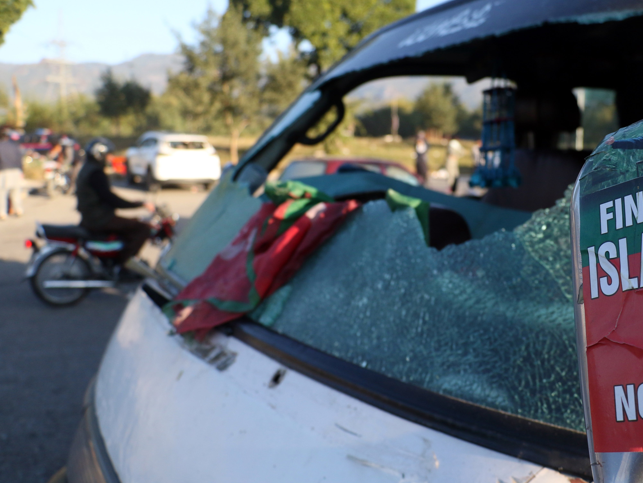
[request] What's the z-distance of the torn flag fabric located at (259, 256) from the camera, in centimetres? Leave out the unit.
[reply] 247.0
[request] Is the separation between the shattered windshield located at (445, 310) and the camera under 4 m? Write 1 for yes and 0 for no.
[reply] 1
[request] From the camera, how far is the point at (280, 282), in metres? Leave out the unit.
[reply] 2.432
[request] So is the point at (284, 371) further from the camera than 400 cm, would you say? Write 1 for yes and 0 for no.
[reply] 0
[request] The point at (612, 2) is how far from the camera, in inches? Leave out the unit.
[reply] 86.4
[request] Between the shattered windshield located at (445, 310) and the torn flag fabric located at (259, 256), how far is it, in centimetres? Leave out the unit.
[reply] 67.5
